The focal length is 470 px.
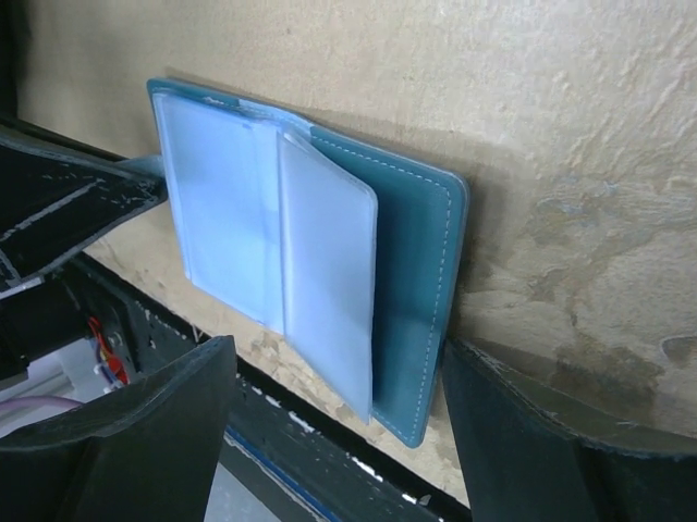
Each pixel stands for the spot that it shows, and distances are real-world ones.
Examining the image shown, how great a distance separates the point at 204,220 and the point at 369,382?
0.107m

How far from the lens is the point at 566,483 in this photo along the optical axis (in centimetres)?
6.5

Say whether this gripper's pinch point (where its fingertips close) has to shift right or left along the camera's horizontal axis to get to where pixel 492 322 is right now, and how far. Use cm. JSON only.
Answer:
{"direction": "right", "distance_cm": 4.7}

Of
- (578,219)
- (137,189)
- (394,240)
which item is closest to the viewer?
(578,219)

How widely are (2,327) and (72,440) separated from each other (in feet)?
1.346

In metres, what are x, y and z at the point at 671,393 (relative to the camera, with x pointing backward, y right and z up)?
(-0.113, 0.078, -0.032)

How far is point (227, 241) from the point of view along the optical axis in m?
0.210

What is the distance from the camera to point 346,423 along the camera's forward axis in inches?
8.77

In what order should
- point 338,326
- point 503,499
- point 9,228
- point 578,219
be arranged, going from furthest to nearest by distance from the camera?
1. point 9,228
2. point 338,326
3. point 578,219
4. point 503,499

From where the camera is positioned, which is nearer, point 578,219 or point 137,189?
point 578,219

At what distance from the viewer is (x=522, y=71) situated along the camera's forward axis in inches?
4.26

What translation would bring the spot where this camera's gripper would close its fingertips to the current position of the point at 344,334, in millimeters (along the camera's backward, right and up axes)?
(-21, 3, 2)

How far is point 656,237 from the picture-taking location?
103 mm

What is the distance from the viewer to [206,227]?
215 millimetres

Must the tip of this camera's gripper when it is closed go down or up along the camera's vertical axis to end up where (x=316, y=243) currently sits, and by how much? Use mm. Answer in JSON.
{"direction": "up", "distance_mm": 34}

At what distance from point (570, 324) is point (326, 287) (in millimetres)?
80

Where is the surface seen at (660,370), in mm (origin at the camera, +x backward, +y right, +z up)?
(-113, 75, -26)

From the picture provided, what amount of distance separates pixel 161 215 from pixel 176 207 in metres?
0.055

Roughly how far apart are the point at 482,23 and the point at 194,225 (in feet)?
0.515

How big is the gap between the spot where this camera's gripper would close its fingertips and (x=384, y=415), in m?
0.045

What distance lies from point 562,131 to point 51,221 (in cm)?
20.4

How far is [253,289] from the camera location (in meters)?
0.214

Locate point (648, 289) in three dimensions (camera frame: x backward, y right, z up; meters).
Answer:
(-0.108, 0.068, -0.007)

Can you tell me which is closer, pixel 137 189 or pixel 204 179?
pixel 204 179

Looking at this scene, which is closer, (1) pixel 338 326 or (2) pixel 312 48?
(2) pixel 312 48

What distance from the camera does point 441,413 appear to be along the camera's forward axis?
0.570 ft

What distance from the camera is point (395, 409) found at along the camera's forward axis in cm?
17.1
